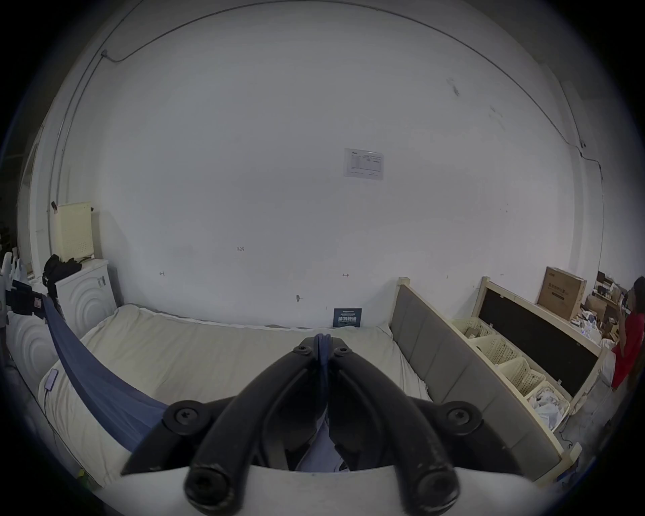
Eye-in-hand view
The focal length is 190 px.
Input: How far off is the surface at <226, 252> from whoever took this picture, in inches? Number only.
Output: 40
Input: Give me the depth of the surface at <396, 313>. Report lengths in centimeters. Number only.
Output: 102
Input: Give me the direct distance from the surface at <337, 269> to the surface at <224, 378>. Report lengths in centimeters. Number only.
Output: 81
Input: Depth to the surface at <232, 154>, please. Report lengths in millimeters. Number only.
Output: 888
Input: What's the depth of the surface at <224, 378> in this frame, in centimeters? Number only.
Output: 63
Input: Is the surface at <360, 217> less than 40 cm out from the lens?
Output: No
